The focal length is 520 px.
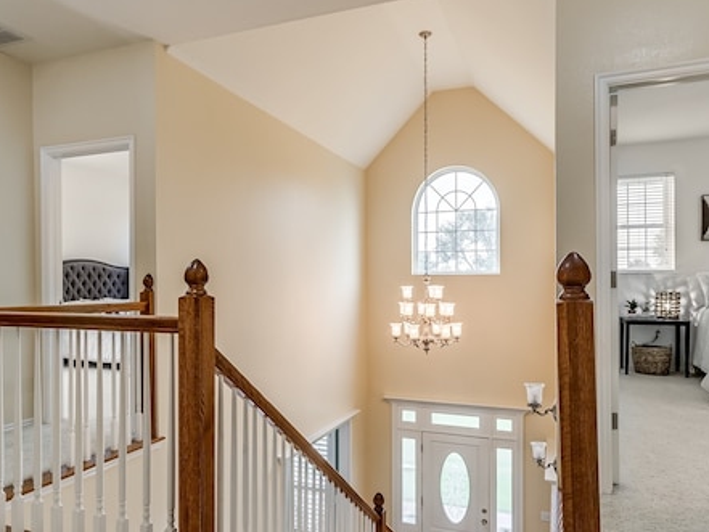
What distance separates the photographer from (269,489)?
232 centimetres

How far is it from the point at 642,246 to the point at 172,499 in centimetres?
543

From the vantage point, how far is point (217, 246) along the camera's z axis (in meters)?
4.15

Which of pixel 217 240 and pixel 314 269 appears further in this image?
pixel 314 269

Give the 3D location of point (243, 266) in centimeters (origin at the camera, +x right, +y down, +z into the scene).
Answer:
(-95, 1, 450)

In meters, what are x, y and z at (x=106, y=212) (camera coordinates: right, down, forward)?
(-2.88, -0.60, 6.14)

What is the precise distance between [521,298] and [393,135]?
2.71m

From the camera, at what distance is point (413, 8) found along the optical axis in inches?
189

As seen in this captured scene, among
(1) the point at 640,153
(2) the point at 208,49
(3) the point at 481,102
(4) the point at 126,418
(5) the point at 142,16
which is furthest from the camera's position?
(3) the point at 481,102

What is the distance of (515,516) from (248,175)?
4.99m

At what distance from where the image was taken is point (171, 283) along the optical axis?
3609 millimetres

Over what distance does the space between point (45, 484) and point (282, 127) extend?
367 cm

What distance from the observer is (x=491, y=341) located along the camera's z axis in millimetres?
6530

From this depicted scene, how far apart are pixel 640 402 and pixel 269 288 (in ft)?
11.0

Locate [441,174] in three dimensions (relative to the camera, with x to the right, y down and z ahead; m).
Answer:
(1.14, -1.18, 6.92)

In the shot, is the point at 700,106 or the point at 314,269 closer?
the point at 700,106

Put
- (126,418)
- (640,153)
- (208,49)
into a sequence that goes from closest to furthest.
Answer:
(126,418) → (208,49) → (640,153)

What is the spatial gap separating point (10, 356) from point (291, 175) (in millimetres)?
2912

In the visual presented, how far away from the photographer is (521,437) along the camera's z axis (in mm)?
6222

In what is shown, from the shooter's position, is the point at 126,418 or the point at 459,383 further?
the point at 459,383

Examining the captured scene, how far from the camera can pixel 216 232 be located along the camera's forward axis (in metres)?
4.14

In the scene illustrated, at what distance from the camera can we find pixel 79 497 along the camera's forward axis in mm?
1994

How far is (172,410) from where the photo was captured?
1.86 m
